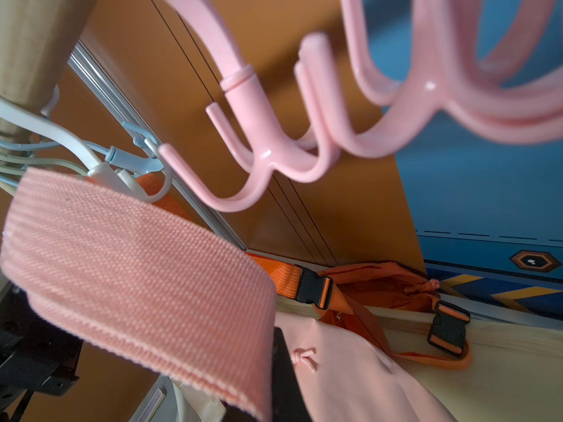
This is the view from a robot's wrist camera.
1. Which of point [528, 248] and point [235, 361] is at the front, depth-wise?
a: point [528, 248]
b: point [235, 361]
b
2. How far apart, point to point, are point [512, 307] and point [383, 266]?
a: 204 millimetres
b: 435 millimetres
a
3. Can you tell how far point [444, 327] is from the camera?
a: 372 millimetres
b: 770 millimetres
a
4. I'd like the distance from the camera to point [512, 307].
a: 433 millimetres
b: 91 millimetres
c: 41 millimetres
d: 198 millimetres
a
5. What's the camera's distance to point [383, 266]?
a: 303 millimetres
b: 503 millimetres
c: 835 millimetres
b
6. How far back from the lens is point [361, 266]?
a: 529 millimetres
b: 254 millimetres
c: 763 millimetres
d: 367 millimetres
a
